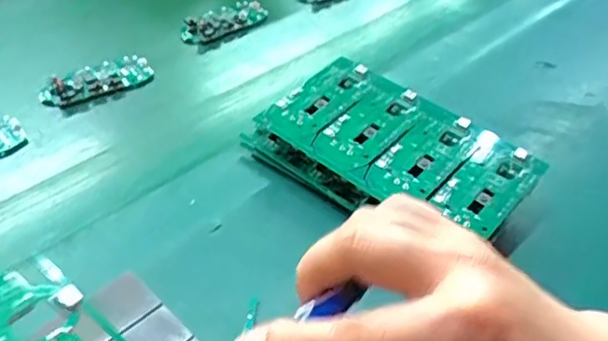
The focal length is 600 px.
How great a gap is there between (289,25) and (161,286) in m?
0.353

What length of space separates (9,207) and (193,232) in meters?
0.133

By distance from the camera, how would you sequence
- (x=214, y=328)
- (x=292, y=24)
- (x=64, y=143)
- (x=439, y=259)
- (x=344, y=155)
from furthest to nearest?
(x=292, y=24) → (x=64, y=143) → (x=344, y=155) → (x=214, y=328) → (x=439, y=259)

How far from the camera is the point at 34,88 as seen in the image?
0.524 meters

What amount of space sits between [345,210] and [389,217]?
201 mm

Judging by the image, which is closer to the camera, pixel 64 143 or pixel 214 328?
pixel 214 328

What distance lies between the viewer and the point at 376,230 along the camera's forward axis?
0.219 m

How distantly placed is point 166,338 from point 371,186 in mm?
167

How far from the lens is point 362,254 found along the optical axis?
21.4 cm

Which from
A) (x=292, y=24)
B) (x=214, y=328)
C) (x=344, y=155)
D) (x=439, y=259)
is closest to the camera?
(x=439, y=259)

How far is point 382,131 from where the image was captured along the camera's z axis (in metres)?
0.453

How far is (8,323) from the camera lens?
229 millimetres

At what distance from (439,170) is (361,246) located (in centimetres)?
22.8

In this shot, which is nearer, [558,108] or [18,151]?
[18,151]

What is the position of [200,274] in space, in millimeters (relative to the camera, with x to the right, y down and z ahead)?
(-66, 66, 384)

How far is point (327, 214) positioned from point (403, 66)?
191 millimetres

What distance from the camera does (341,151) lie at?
433 mm

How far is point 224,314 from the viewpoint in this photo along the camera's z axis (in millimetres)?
368

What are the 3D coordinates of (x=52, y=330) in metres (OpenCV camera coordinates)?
(-0.099, 0.063, 0.236)

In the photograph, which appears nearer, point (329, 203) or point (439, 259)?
point (439, 259)

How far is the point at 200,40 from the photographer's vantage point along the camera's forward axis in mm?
590

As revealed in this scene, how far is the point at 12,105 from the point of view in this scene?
0.500 m

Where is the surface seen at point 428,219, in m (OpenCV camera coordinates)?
(0.050, 0.020, 0.240)
